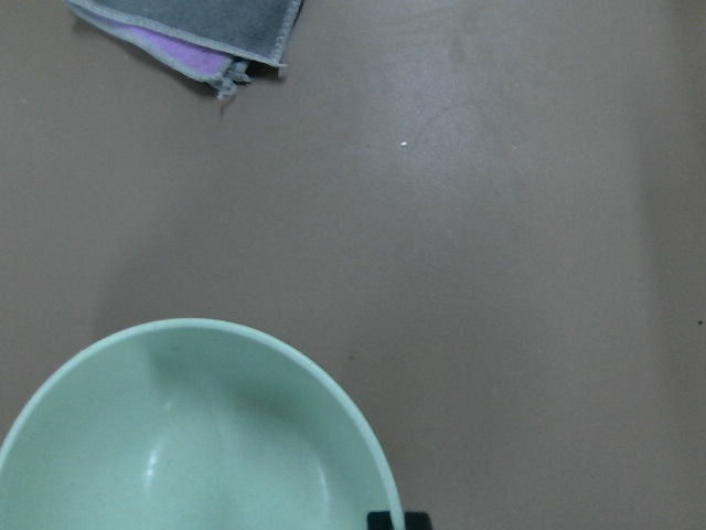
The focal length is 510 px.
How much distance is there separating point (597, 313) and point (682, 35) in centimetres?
17.9

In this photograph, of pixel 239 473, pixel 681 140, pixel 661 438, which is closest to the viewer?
pixel 239 473

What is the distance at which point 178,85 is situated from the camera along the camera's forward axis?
1.029 ft

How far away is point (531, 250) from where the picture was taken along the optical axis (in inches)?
11.48

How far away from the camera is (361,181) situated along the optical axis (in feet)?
0.987

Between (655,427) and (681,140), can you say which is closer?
(655,427)

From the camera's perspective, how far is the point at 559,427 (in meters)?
0.274

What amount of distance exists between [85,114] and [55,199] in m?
0.055

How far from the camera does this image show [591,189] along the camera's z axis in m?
0.296

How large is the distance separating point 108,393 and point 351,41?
23.9 cm

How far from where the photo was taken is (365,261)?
293 mm

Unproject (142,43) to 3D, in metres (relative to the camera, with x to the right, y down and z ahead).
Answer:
(-0.130, -0.135, 0.313)

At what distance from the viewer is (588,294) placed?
287 mm

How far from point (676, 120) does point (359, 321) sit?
0.727 ft

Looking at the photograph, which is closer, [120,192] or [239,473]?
[239,473]

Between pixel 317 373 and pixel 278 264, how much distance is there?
10.8cm

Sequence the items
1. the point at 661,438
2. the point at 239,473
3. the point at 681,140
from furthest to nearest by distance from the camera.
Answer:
1. the point at 681,140
2. the point at 661,438
3. the point at 239,473

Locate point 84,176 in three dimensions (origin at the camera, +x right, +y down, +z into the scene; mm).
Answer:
(-162, -52, 306)

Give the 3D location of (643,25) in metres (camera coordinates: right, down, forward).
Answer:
(0.176, -0.145, 0.310)

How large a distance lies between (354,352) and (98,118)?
0.211 m

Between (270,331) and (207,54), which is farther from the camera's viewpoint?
(207,54)

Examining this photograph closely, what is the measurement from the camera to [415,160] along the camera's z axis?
0.302 meters

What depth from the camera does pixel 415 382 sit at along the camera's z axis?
0.922 feet
